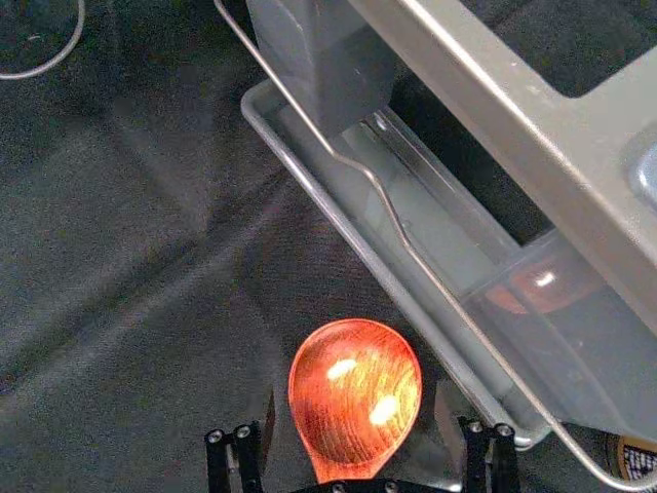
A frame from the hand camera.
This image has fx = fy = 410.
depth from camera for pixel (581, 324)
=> around 99 millimetres
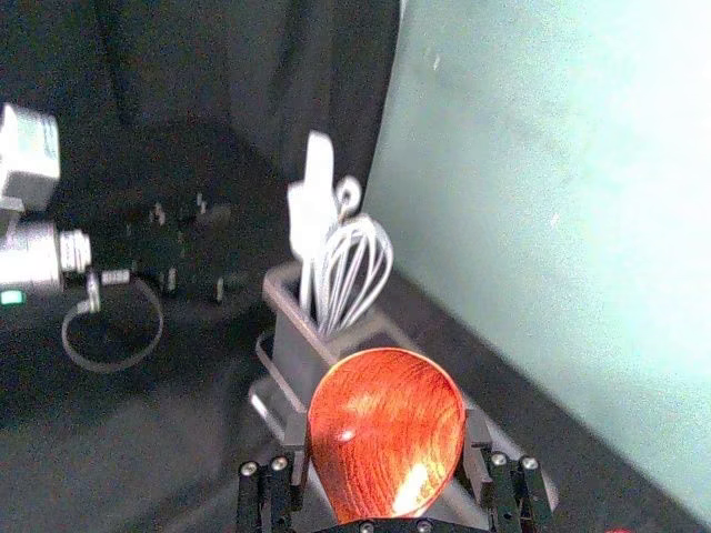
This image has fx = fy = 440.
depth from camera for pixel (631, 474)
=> around 461 millimetres
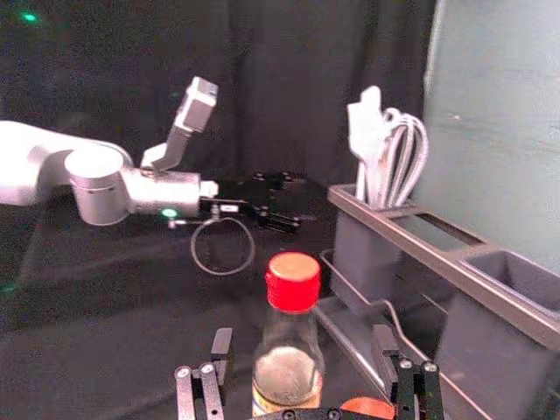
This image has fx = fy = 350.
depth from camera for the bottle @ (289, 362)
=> around 198 millimetres
